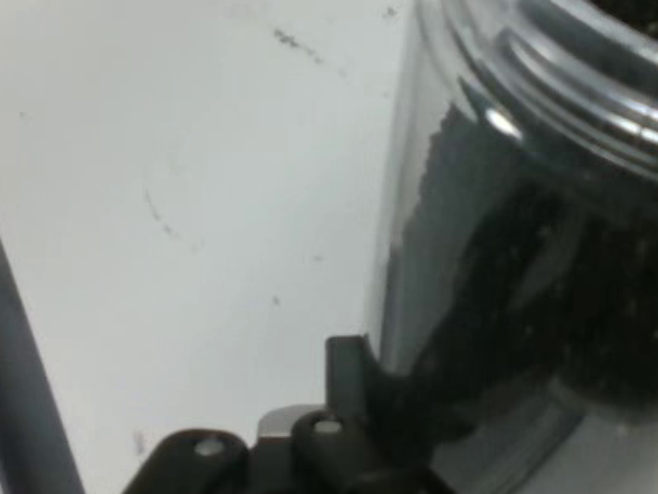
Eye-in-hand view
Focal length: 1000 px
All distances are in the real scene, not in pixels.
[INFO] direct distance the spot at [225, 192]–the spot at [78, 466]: 15.7cm
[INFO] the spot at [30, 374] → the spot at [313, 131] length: 39.6cm
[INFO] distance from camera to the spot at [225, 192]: 50.5cm
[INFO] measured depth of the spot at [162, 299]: 51.0cm
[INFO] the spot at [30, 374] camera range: 77.5cm
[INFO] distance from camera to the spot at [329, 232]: 46.6cm
